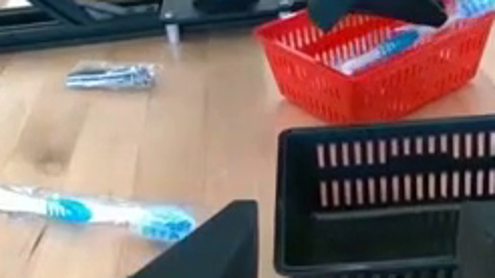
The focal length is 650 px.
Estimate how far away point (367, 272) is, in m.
0.274
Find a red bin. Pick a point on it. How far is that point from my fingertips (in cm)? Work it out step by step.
Where the fingertips would meet: at (369, 230), depth ≈ 10.9 cm
Red bin: at (381, 73), depth ≈ 43.7 cm
Forward = object depth - fingertip depth = 43.7 - 10.9 = 32.8 cm
Right of the fingertips ≈ 4.0 cm
Down from the fingertips ≈ -4.9 cm
Distance = sqrt(forward^2 + right^2 + down^2) = sqrt(32.8^2 + 4.0^2 + (-4.9)^2) = 33.4 cm
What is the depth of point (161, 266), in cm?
7.8
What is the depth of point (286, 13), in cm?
61.9
